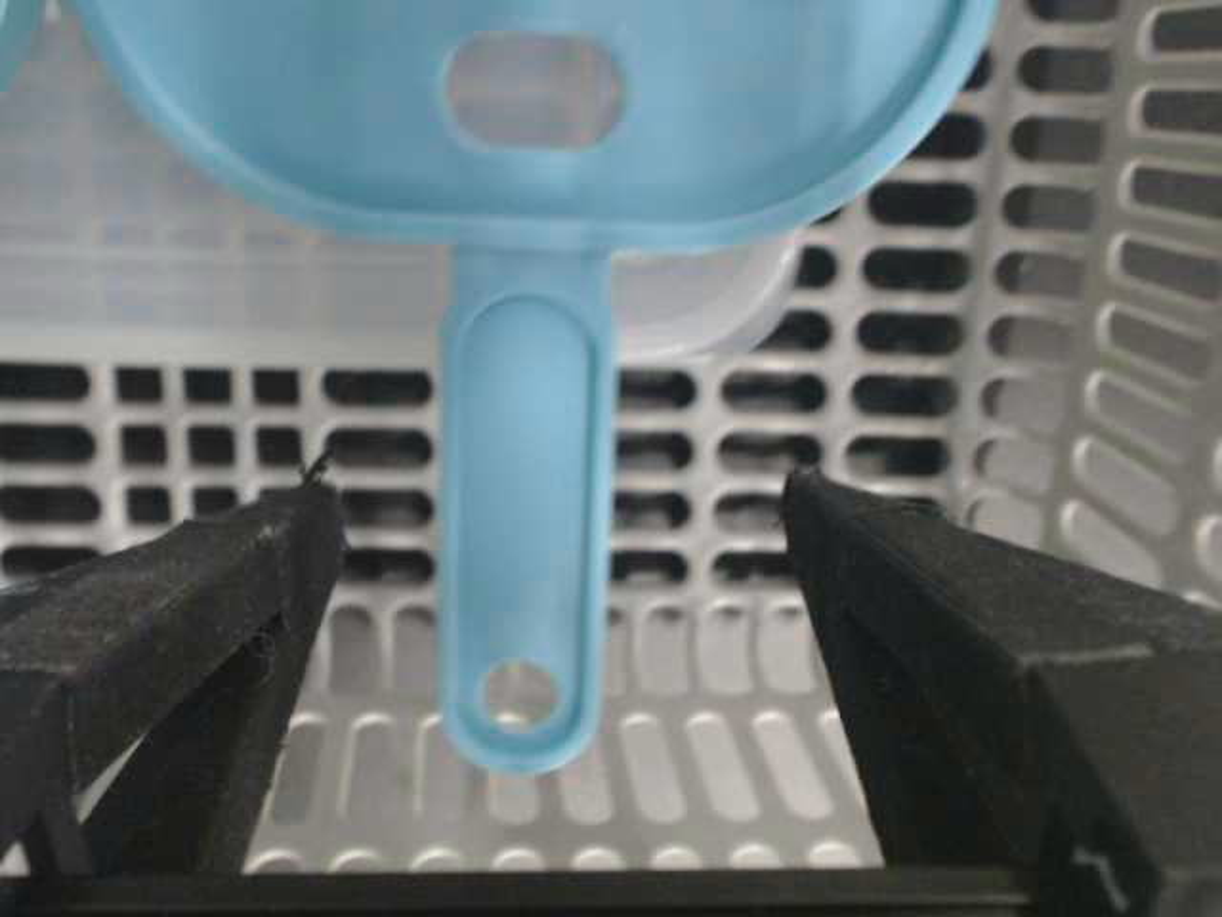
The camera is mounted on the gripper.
Wider than 0.05 m? I mean the holed handle. Write 1 for yes and 0 for no.
=> 0
In this picture, how far from the camera is the holed handle in m?
=> 0.177
Quick question, how long is the holed handle in m?
=> 0.079
